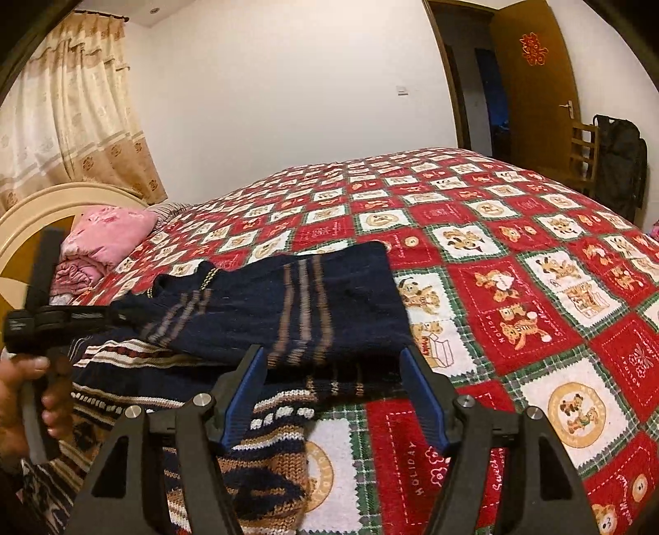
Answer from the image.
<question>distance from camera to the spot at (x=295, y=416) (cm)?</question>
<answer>Approx. 14.0 centimetres</answer>
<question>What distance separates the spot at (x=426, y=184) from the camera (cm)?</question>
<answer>Approx. 51.9 centimetres</answer>
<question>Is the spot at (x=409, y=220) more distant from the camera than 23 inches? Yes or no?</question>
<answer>No</answer>
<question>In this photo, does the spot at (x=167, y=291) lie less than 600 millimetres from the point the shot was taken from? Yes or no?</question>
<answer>Yes</answer>
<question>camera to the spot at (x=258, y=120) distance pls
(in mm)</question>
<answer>Approx. 1571 millimetres</answer>
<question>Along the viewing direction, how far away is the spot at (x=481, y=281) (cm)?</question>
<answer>Approx. 22.5 centimetres</answer>
